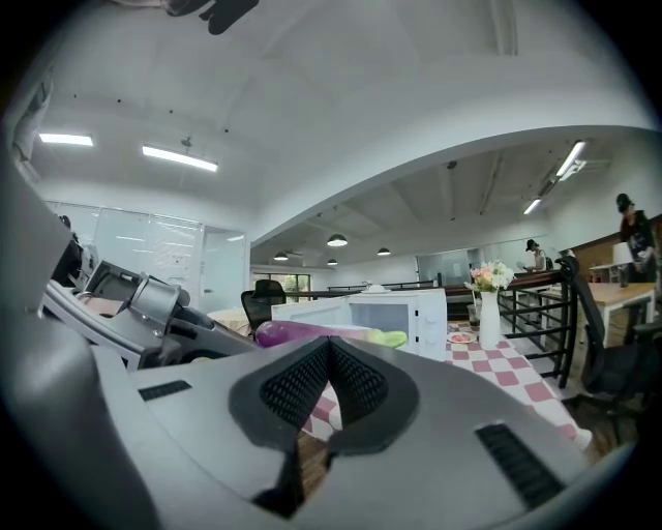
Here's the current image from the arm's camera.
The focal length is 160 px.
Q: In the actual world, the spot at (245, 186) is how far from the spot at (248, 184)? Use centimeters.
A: ~10.2 centimeters.
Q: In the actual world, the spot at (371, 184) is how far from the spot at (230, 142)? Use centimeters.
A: ~272.4 centimeters.
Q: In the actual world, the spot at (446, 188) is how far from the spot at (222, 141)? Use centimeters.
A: ~470.0 centimeters.
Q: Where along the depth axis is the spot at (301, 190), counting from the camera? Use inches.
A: ~93.2 inches.
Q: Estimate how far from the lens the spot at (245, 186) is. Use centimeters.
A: ~326.9 centimeters.
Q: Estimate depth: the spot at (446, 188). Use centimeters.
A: ~291.0 centimeters.
